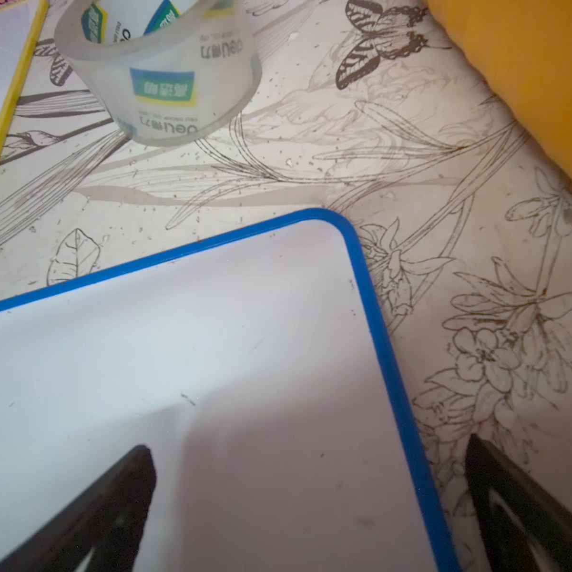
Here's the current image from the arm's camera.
Question: Based on this photo, does the tape roll appear left of the end effector? (yes/no)
Answer: Yes.

Question: Are the fingers to the left of the blue-framed whiteboard at (215,352)? (yes/no)
Answer: No.

Question: Assuming the tape roll stays put, should the blue-framed whiteboard at (215,352) be carried down or up in the picture to reach it?
Answer: Up.

